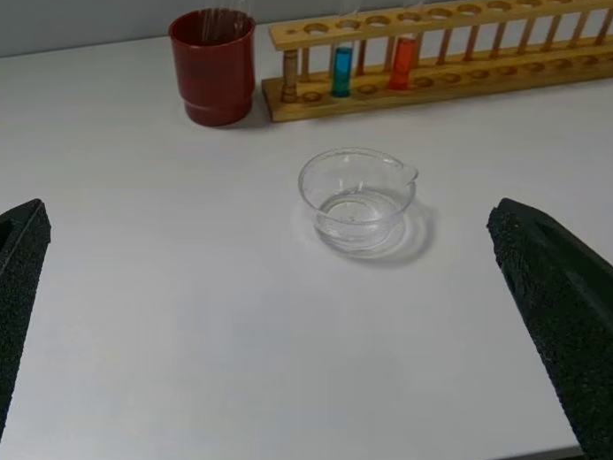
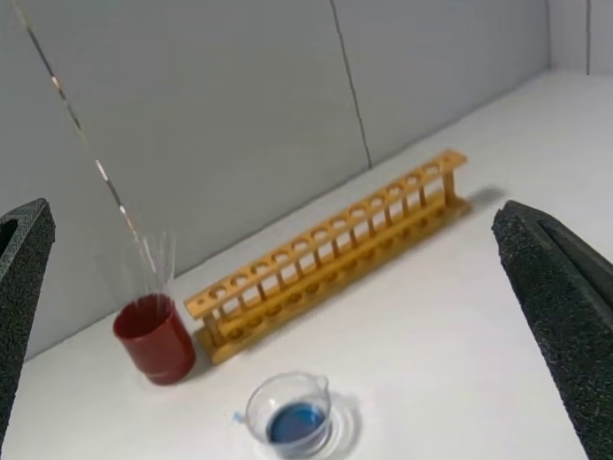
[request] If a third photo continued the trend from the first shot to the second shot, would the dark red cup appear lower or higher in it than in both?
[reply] lower
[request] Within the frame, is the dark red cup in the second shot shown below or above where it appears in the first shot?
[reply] below
